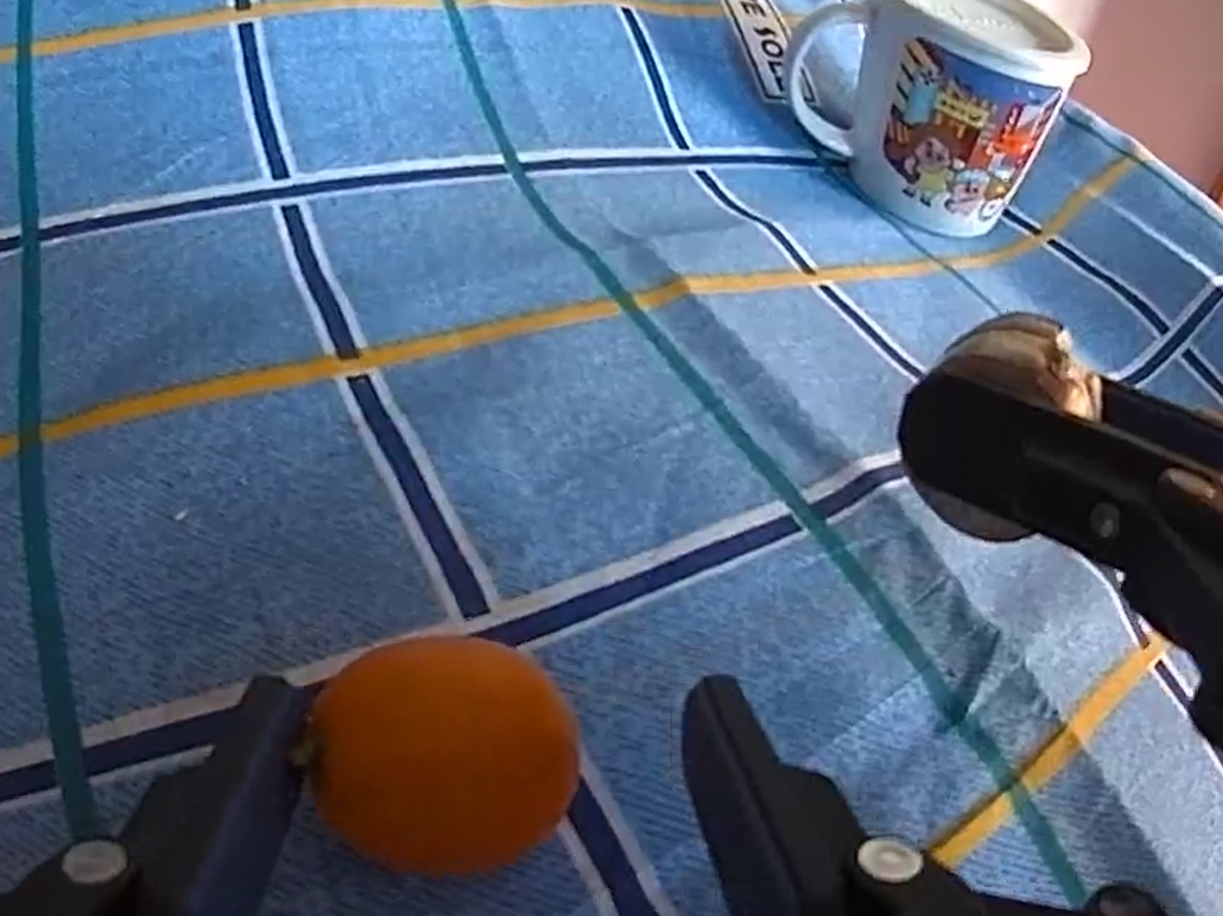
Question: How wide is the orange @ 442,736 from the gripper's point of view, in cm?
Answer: 3.7 cm

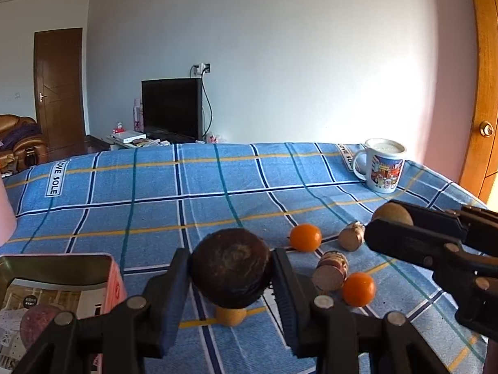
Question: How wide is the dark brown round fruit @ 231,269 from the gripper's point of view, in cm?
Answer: 3.7 cm

